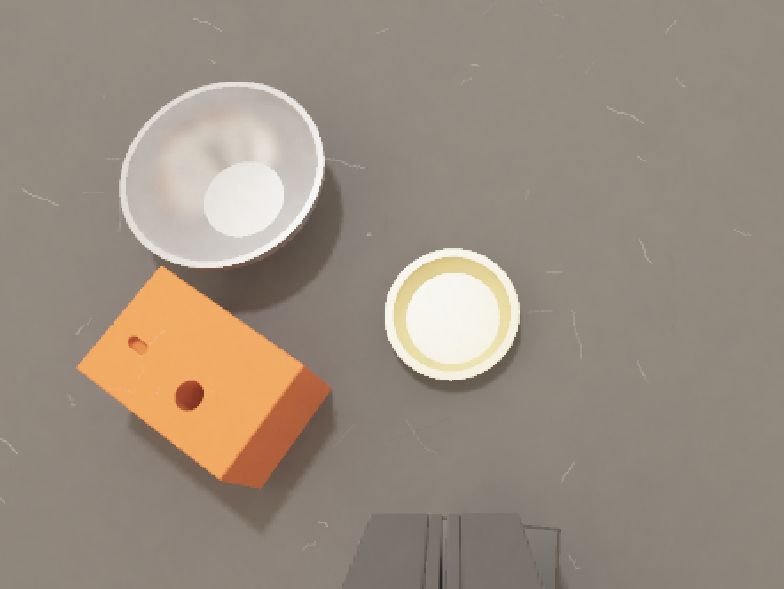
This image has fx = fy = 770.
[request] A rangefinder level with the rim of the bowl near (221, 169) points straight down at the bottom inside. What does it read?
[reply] 28 millimeters
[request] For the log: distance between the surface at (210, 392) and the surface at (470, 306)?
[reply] 105 millimeters
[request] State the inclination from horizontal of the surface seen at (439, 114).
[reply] 0 degrees
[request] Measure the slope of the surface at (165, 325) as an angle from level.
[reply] 0 degrees
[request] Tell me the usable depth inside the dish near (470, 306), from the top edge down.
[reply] 7 millimeters
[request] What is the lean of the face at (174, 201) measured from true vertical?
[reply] 47 degrees
